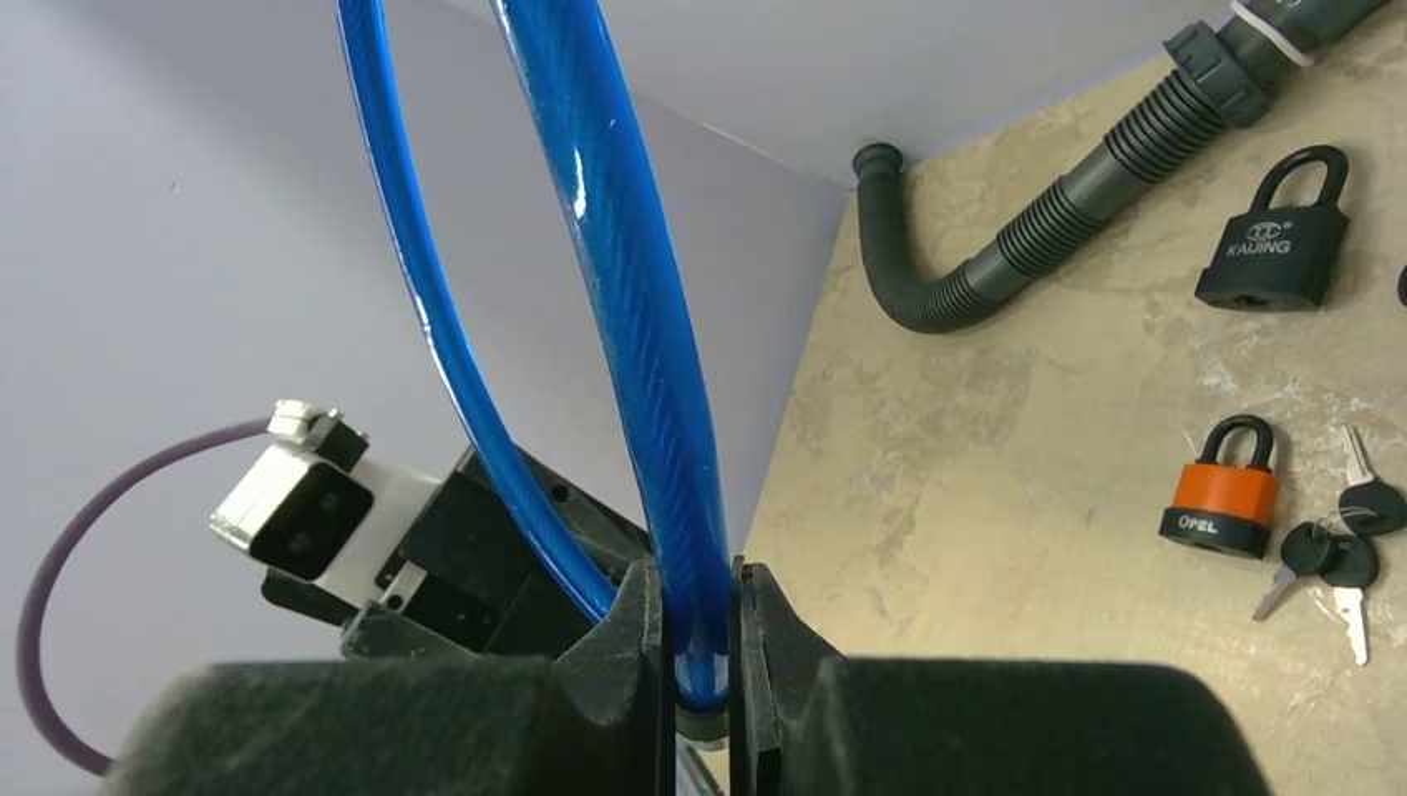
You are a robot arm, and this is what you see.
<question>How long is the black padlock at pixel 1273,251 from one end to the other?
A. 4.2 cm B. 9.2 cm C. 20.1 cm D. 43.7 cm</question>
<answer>B. 9.2 cm</answer>
